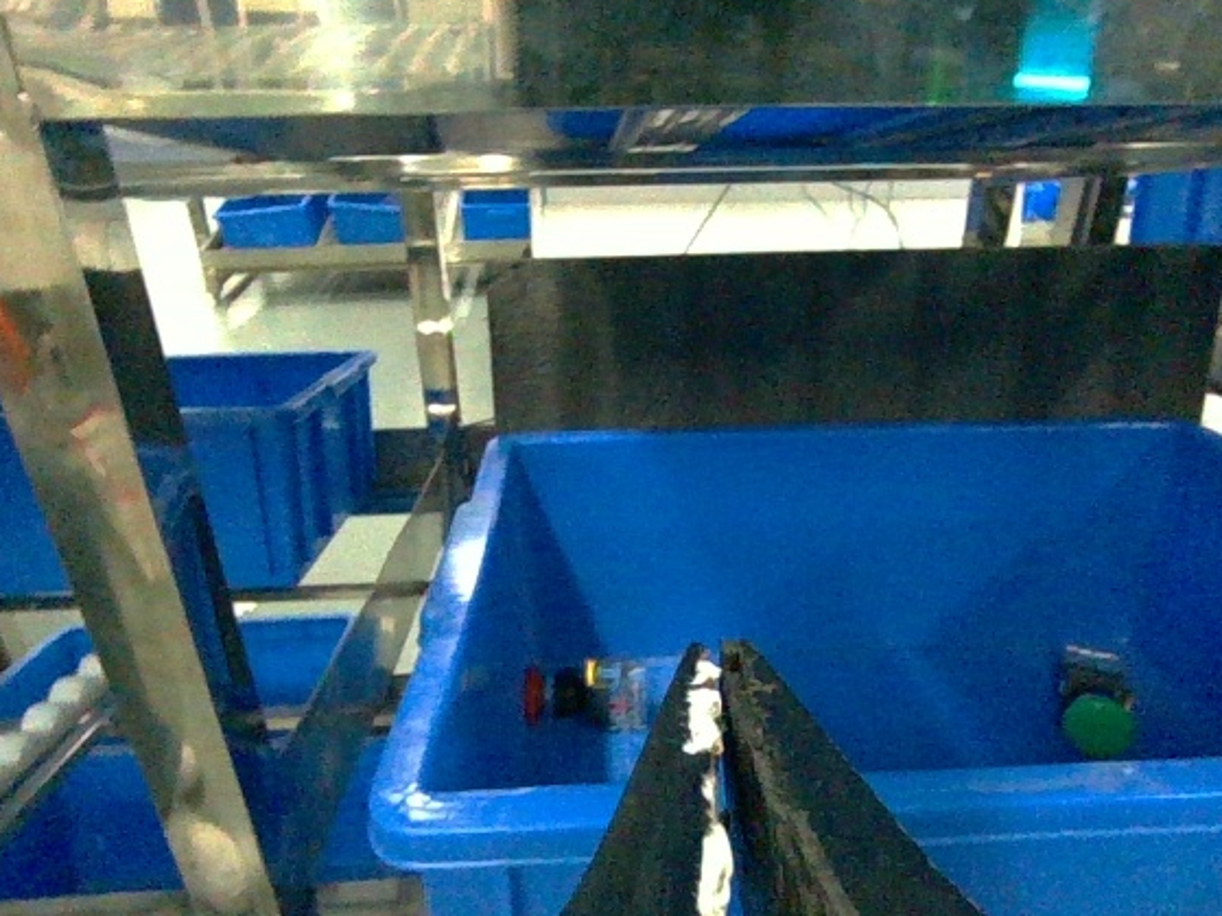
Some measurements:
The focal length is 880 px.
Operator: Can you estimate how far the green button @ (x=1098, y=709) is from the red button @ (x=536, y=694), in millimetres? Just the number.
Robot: 332
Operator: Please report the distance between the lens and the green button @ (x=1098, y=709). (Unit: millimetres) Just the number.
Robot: 509
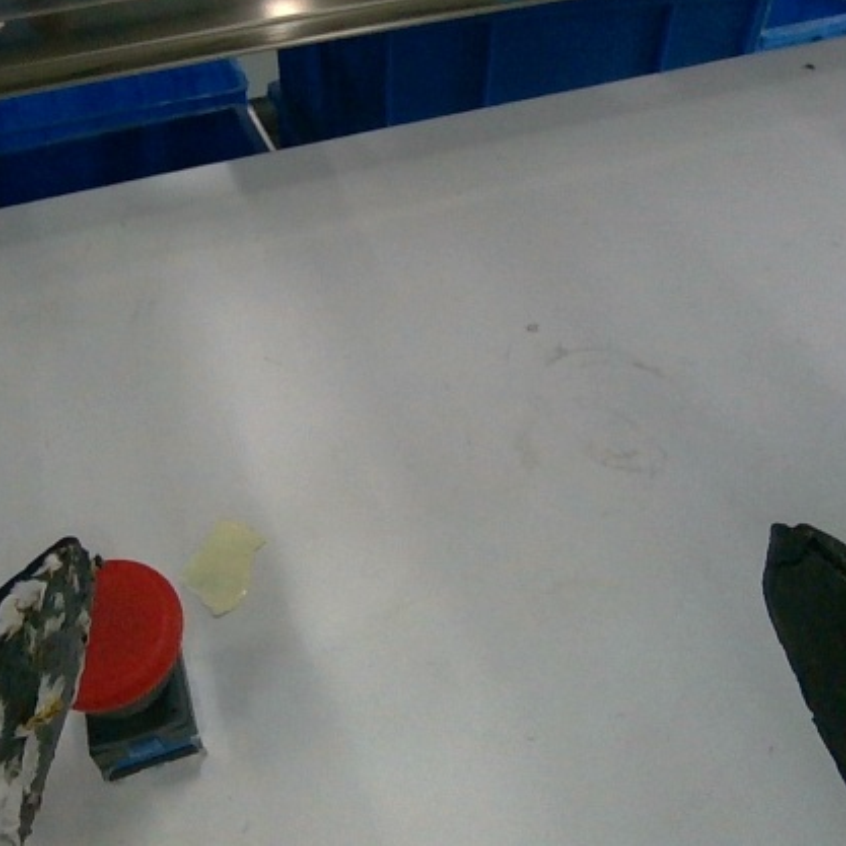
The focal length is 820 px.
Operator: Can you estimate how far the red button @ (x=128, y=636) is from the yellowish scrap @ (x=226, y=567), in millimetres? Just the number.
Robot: 92
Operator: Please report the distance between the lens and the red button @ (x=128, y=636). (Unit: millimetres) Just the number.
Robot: 198
